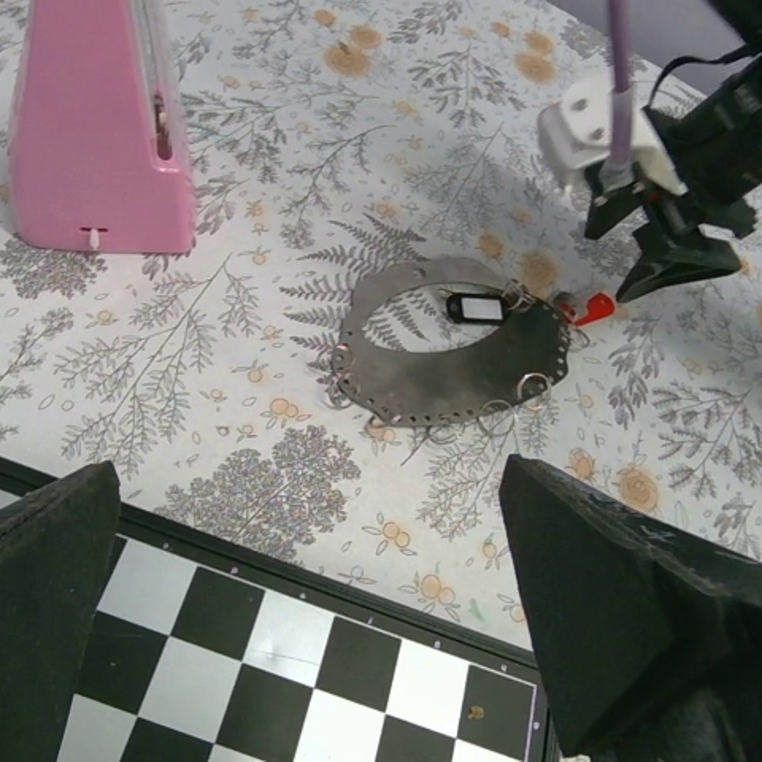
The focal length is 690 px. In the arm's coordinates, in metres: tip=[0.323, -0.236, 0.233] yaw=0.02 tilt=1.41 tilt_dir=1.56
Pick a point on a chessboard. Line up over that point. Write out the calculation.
Chessboard: pixel (257, 665)
Where the gripper would land: (232, 643)
Gap right in the picture ≈ 0.012 m
Gap up in the picture ≈ -0.009 m
Picture right, in the arm's axes = (cos(yaw), sin(yaw)) = (cos(0.02), sin(0.02)) = (1.000, 0.020)
Picture up, in the arm's axes = (-sin(yaw), cos(yaw)) = (-0.020, 1.000)
Move = gap right · picture right + gap up · picture up = 0.012 · (1.000, 0.020) + (-0.009) · (-0.020, 1.000) = (0.012, -0.009) m
New position = tip + move = (0.323, -0.236) + (0.012, -0.009) = (0.335, -0.245) m
Distance to move = √(0.012² + (-0.009)²) = 0.015 m
Lined up before the move (within 0.02 m)? 0.015 < 0.02, so yes
